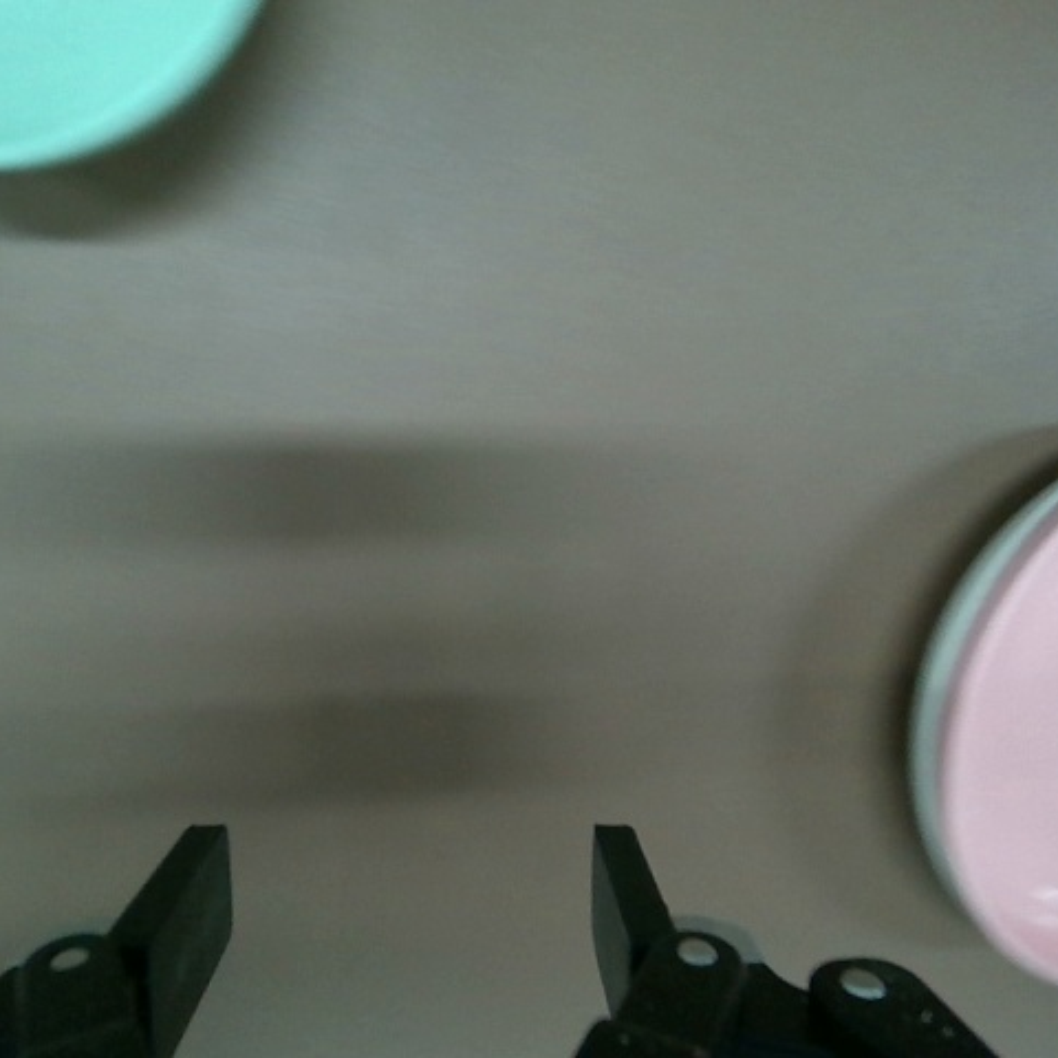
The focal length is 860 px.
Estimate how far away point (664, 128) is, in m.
0.242
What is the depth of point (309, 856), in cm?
27.2
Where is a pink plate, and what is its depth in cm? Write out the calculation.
Position in the image: (1037, 737)
Opposite edges: (1037, 499), (1037, 973)
Apparent size = 973 - 499 = 474 px
Actual size ≈ 16.7 cm
Depth = focal length * actual size / apparent size = 860 * 16.7 / 474 = 30.3 cm
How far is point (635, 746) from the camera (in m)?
0.282
